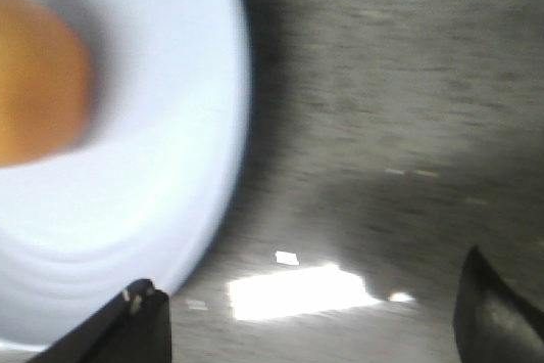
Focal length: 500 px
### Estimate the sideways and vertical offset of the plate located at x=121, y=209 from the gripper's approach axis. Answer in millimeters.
85 to the left, then 25 down

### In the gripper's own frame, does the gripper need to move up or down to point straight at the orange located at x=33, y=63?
up

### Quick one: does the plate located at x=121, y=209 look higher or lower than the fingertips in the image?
higher

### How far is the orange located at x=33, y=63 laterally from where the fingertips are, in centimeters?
9.9 to the left

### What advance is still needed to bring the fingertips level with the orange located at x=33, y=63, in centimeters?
8.6

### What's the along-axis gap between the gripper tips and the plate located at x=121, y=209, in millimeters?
113

